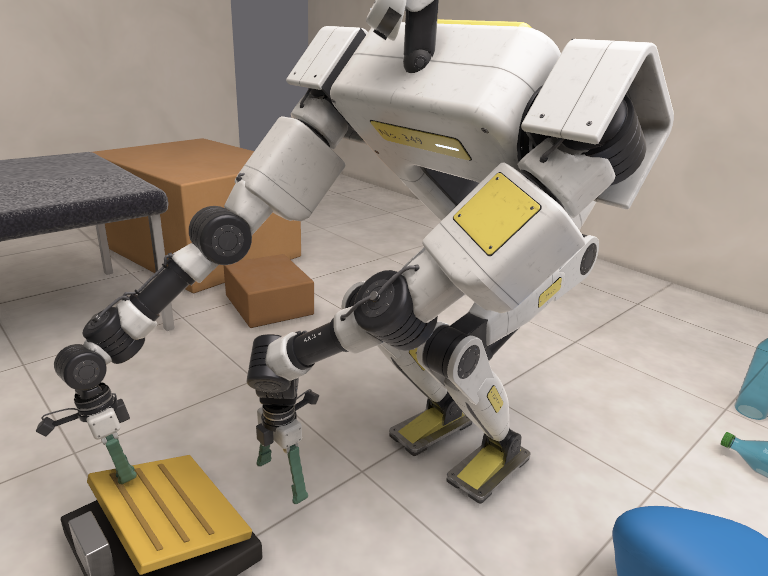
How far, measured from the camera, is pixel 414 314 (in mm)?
825

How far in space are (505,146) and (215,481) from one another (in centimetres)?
100.4

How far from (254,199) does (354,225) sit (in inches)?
77.19

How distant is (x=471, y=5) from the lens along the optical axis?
2910 millimetres

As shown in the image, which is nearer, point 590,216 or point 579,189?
point 579,189

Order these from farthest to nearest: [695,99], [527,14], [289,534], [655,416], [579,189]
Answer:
1. [527,14]
2. [695,99]
3. [655,416]
4. [289,534]
5. [579,189]

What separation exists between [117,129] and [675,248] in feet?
9.97

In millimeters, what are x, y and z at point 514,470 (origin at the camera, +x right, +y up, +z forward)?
(318, -445, 1350)

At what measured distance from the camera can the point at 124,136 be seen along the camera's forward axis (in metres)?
3.26

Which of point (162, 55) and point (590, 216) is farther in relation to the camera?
point (162, 55)

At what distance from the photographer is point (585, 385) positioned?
1.73 m

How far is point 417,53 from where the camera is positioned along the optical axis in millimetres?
863

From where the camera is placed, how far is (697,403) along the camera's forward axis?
1673 millimetres

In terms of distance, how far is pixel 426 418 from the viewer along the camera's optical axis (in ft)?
4.84

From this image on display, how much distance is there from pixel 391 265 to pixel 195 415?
1251 millimetres

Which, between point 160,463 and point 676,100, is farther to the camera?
point 676,100

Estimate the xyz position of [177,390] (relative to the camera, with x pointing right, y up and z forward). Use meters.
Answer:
(-0.600, -0.298, 1.609)

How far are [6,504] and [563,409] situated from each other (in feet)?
4.63

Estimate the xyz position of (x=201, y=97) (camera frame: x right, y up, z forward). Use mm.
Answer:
(-1150, 1200, 3487)

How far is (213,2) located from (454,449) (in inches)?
122.50

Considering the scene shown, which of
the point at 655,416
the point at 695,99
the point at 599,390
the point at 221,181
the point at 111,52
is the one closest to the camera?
the point at 655,416

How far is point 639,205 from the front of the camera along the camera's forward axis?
2.53 meters

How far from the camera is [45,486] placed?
1.26 m
